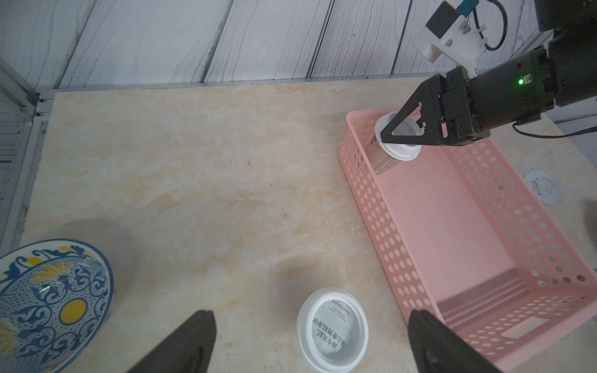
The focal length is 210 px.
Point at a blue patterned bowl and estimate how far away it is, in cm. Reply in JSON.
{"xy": [57, 280], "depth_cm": 22.5}
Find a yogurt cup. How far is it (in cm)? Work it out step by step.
Location: (332, 329)
Edges: (296, 330), (368, 330)
Span in pixels = 368 − 296 = 72 px
Real span ≈ 6.9 cm
Distance from the camera = focal length × real span ÷ span in pixels = 210 × 6.9 ÷ 72 = 20.1 cm
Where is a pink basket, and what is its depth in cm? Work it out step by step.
Location: (479, 258)
Edges: (387, 278), (521, 176)
Span in pixels = √((521 − 387)² + (278 − 176)²) = 168 px
Real span ≈ 26.2 cm
Distance from the camera = focal length × real span ÷ span in pixels = 210 × 26.2 ÷ 168 = 32.8 cm
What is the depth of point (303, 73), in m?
0.47
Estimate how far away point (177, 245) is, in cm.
27.4
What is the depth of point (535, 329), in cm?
23.4
